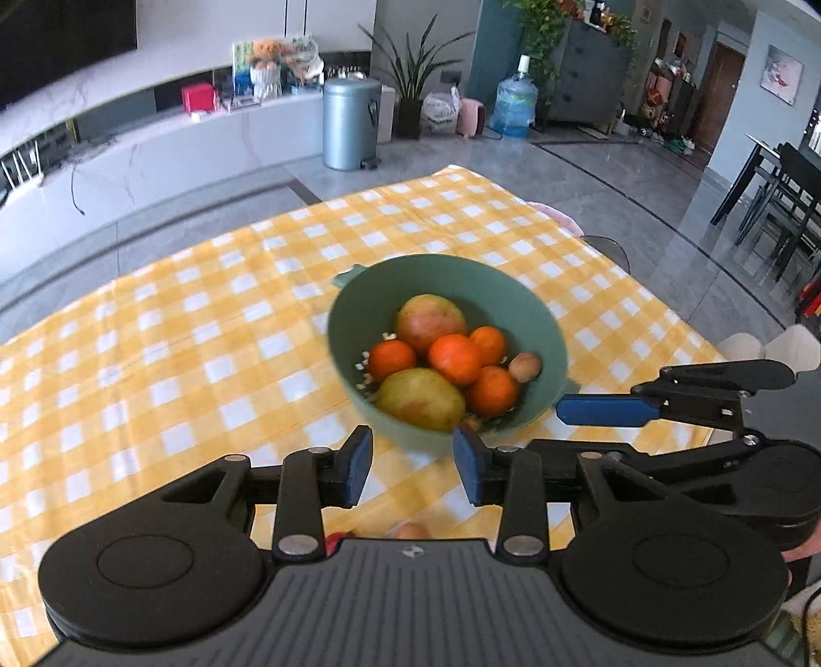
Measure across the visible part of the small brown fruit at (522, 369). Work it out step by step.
Actual size: about 2.7 cm
Endpoints: (514, 378), (537, 356)
Size in the image = sqrt((537 - 514)^2 + (378 - 356)^2) = 32 px
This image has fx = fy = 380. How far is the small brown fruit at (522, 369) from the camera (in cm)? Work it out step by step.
Distance = focal length * actual size / size in the image = 380 * 2.7 / 32 = 32.1 cm
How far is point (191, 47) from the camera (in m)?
1.056
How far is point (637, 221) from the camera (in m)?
1.636
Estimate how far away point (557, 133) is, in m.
2.474
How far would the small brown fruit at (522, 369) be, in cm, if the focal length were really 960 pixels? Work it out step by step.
Distance = focal length * actual size / size in the image = 960 * 2.7 / 32 = 81.0 cm
